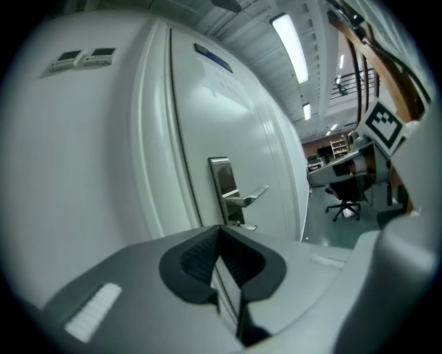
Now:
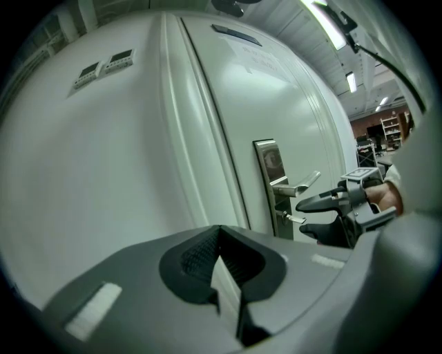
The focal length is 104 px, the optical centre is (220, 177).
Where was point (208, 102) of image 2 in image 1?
[171, 119]
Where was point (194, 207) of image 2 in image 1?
[149, 217]
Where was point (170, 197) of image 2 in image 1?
[126, 207]
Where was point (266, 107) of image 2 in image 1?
[224, 129]
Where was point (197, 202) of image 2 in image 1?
[152, 212]
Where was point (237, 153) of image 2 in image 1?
[193, 167]
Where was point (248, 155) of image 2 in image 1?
[203, 170]
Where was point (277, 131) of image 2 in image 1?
[232, 150]
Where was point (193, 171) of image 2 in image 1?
[150, 181]
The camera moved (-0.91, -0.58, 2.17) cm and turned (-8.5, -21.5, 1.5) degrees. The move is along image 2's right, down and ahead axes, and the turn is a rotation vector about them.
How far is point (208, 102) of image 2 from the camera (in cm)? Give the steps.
Same point in image 1: (171, 119)
Lens distortion: too large to triangulate
Estimated depth ≈ 19.2 cm
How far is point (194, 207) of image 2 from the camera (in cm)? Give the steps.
Same point in image 1: (149, 217)
Lens distortion: too large to triangulate
Estimated depth ≈ 15.5 cm
